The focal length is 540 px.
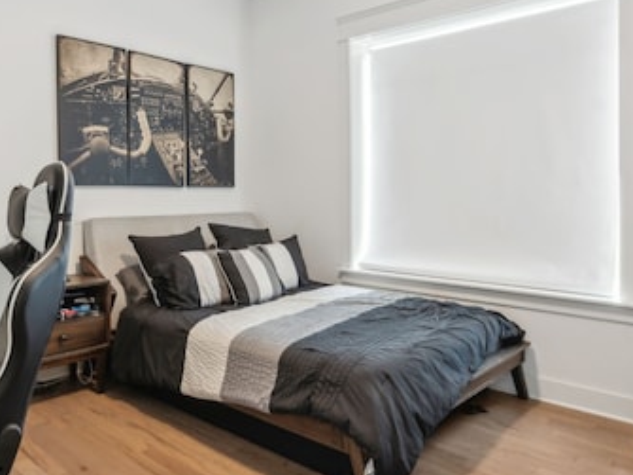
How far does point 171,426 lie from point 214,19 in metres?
2.98

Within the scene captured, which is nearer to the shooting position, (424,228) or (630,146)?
(630,146)

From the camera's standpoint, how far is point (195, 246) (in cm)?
358

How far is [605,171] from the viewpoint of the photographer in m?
2.90

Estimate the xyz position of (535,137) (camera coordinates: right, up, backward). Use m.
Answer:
(1.23, 0.57, -3.10)

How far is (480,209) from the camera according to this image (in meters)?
3.34

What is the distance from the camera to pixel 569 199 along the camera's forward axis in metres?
3.02

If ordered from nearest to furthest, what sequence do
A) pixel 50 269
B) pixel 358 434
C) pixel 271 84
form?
pixel 50 269 → pixel 358 434 → pixel 271 84

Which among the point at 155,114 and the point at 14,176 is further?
the point at 155,114

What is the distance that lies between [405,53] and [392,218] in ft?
3.63

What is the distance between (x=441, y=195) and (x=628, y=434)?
1572mm

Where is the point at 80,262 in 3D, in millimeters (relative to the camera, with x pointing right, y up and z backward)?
(-1511, -150, -3407)

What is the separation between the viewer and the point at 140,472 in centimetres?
232

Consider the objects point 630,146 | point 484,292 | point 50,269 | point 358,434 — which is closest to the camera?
point 50,269

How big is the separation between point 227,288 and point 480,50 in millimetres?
2081

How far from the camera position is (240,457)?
8.13 ft

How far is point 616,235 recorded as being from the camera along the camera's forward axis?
2.89 m

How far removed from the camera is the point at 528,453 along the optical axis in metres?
2.56

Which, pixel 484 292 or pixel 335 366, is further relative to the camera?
pixel 484 292

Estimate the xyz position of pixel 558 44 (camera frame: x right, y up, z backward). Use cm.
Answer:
(132, 106, -297)

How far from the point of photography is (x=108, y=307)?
3.20m

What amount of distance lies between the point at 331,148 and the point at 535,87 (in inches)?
56.4

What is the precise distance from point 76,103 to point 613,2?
10.2 feet
